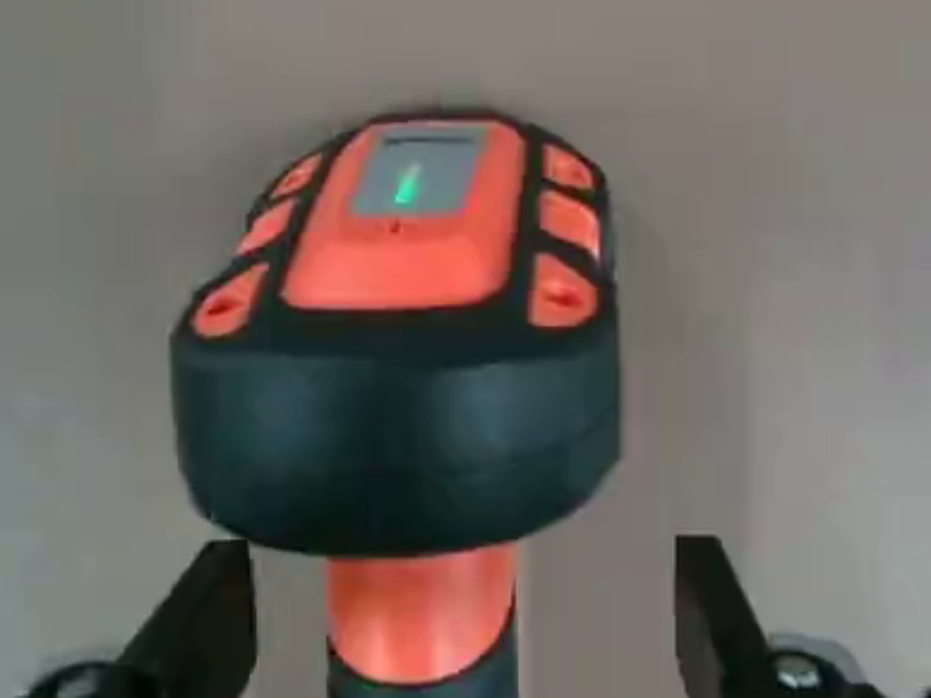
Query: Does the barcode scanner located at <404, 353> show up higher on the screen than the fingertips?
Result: Yes.
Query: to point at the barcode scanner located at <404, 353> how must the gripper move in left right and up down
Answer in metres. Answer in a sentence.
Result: To center the barcode scanner located at <404, 353> on the tool axis, the gripper moves 0.007 meters to the left and 0.043 meters up.
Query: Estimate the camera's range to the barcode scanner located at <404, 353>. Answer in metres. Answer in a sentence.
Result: The photo places the barcode scanner located at <404, 353> at a depth of 0.123 meters.
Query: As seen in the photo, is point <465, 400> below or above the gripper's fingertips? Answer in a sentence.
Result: In the photo, point <465, 400> is above the gripper's fingertips.
